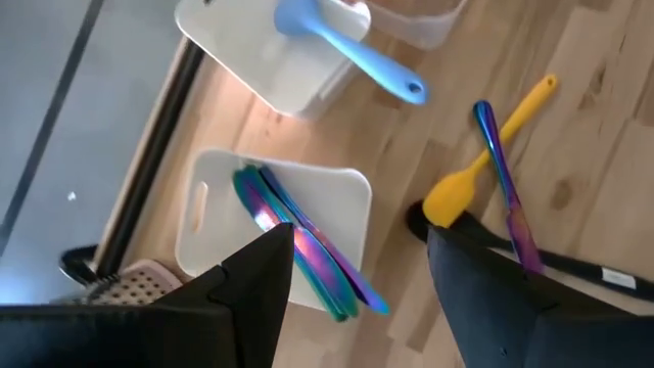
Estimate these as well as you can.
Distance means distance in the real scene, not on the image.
how far between pixel (105, 96) and pixel (602, 147)
Use a full sentence.
Measured point to point, pixel (105, 96) and pixel (602, 147) are 178.4 centimetres apart.

Pixel (105, 96) is how far from the camera? Use a full sentence.
The camera sees pixel (105, 96) at a depth of 149.8 centimetres.

Now find how far pixel (373, 348) is from pixel (410, 159). Use a full sentence.
Taking depth into account, pixel (410, 159) and pixel (373, 348) are 22.4 centimetres apart.

distance from camera to pixel (410, 159)? Use a full sentence.
Measured from the camera, pixel (410, 159) is 38.8 centimetres away.

For the log: distance between pixel (405, 279) and pixel (83, 36)? Use a full sentence.
The distance separating pixel (405, 279) and pixel (83, 36) is roughly 189.3 centimetres.

From the viewpoint of this shot, is pixel (602, 147) under 20 centimetres away? (yes/no)
no

